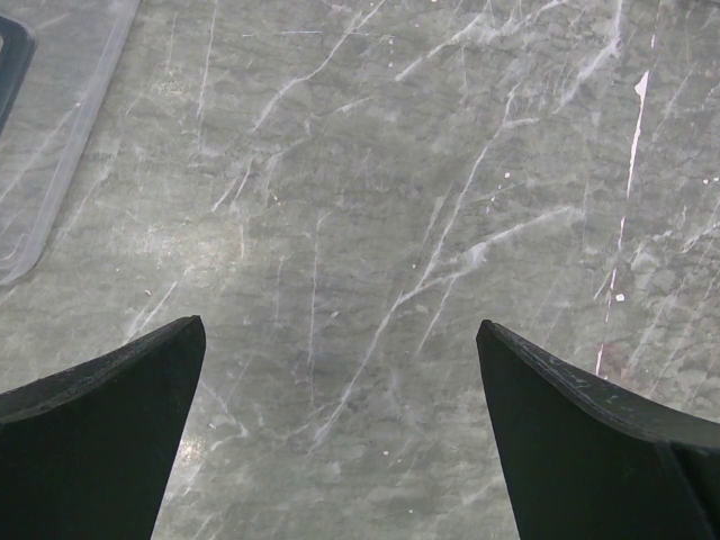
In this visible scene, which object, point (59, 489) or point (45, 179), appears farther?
point (45, 179)

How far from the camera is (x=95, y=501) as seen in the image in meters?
0.089

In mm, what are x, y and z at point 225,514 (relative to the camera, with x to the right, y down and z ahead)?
(-84, 152, 299)

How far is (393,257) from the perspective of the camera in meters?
0.326

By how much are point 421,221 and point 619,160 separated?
0.545ft

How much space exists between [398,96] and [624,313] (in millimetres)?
232

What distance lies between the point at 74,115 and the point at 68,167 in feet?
0.102

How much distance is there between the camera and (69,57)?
0.285 meters

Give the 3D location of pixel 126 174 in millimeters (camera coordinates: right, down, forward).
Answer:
(-141, -57, 291)

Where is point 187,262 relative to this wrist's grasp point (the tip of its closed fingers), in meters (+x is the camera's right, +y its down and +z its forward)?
(-0.100, -0.023, 0.148)

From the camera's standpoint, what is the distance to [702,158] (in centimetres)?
38.2

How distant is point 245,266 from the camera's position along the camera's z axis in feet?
1.001

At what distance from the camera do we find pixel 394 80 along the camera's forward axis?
0.328 m

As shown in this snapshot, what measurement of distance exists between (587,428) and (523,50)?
1.109 feet

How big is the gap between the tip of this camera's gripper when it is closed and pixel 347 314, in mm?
169

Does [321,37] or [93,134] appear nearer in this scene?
[93,134]

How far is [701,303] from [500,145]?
20.7 cm

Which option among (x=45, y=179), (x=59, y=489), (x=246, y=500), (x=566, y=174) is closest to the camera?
(x=59, y=489)

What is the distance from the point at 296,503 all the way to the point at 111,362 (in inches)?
9.57

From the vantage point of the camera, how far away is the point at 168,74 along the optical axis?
297mm

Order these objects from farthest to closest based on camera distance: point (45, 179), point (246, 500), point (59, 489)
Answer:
point (246, 500) > point (45, 179) > point (59, 489)

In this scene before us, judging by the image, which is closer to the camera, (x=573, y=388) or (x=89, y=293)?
(x=573, y=388)

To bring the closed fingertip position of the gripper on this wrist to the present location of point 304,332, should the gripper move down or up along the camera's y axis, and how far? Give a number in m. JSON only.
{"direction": "down", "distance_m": 0.022}

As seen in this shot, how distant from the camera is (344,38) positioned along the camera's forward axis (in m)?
0.322

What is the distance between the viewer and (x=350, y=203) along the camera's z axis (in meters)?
0.320

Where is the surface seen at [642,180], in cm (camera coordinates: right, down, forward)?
(21.7, -6.8, 37.0)

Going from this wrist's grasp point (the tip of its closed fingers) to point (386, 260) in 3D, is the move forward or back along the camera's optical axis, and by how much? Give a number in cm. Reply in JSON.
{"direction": "forward", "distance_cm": 17.6}
